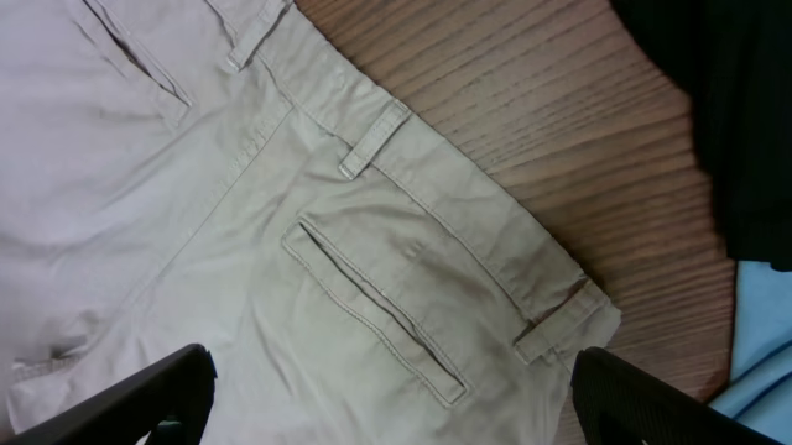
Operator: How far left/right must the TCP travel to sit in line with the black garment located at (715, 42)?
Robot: Right 13.8 centimeters
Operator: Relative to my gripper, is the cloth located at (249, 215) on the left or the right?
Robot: Left
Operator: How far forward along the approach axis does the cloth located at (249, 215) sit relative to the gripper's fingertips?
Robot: 17.9 centimeters
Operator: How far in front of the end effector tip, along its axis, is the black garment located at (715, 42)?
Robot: 11.6 centimeters
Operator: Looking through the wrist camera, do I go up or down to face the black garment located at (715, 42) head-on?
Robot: Up
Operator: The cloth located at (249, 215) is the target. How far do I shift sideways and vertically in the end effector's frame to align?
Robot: Left 9.9 centimeters, then down 4.0 centimeters
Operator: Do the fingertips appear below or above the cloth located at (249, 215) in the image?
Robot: Below
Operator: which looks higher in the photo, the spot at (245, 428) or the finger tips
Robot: The finger tips
